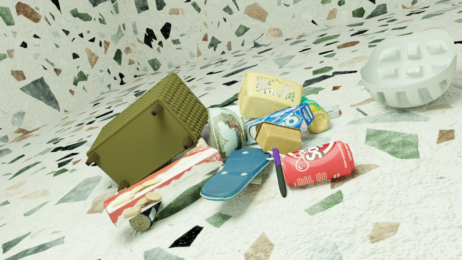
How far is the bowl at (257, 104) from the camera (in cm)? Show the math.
Endpoints: (240, 90), (281, 109)
Real size ≈ 16.5 cm
Size in pixels = √((281 - 240)² + (109 - 90)²) = 45 px
Focal length ≈ 330 px
Depth = focal length · real size / size in pixels = 330 · 16.5 / 45 = 121.0 cm
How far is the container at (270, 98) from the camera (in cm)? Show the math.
Endpoints: (238, 95), (301, 95)
Real size ≈ 20.1 cm
Size in pixels = 301 - 238 = 63 px
Depth = focal length · real size / size in pixels = 330 · 20.1 / 63 = 105.3 cm
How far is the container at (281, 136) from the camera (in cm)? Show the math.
Endpoints: (255, 135), (301, 143)
Real size ≈ 12.0 cm
Size in pixels = √((301 - 255)² + (143 - 135)²) = 47 px
Depth = focal length · real size / size in pixels = 330 · 12.0 / 47 = 84.3 cm
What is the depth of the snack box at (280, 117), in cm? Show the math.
Endpoints: (247, 132), (312, 113)
Real size ≈ 19.4 cm
Size in pixels = √((312 - 247)² + (132 - 113)²) = 68 px
Depth = focal length · real size / size in pixels = 330 · 19.4 / 68 = 94.1 cm
